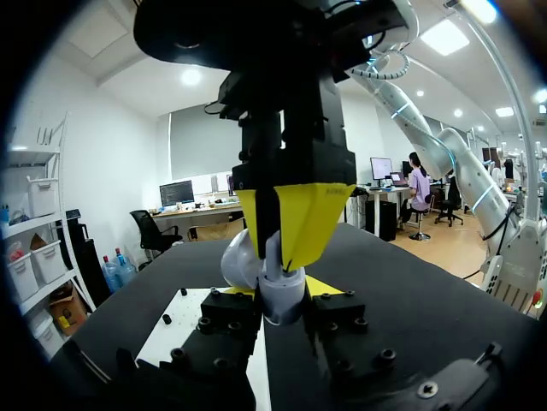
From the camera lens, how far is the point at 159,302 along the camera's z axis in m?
0.236

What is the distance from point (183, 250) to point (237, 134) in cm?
265.0

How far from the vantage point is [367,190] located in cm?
216.0

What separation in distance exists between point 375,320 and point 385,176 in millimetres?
2814

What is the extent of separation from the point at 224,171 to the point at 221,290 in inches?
109.28

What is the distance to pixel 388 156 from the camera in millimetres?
2877

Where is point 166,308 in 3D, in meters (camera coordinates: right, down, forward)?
(-0.193, 0.167, 0.221)

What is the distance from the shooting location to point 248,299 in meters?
0.077

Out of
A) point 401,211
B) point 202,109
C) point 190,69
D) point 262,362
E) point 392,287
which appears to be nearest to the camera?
point 262,362

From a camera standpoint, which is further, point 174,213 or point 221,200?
point 221,200

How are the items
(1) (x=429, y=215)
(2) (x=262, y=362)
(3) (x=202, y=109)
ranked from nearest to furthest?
1. (2) (x=262, y=362)
2. (3) (x=202, y=109)
3. (1) (x=429, y=215)

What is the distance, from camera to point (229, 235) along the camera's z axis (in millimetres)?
1292

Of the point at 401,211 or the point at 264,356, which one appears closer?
the point at 264,356

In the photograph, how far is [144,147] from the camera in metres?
2.170

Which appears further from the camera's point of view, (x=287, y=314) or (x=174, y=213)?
(x=174, y=213)

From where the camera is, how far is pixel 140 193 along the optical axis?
211.3 centimetres

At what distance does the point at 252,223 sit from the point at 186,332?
0.204 m

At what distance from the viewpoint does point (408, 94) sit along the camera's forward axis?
7.371 feet

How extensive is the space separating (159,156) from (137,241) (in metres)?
1.587

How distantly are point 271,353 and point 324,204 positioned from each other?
0.184 meters

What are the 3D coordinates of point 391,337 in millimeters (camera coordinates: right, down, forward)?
(123, 145, 136)

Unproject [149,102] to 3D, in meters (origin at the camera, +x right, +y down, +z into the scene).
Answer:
(-2.060, -1.663, 1.870)

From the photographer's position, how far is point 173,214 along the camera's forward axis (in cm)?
205.7
